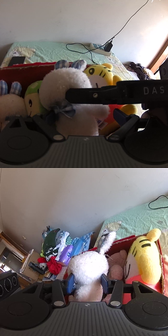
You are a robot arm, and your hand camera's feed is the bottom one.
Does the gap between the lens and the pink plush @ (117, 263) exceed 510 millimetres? No.
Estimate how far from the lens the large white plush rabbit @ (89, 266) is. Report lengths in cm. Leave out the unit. 12.8
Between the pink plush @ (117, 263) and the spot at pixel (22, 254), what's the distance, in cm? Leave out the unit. 185.7
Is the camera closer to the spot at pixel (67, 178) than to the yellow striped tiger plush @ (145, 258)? No.
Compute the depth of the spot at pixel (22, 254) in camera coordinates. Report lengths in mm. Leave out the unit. 1577
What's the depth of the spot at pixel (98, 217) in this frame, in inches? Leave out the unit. 27.2
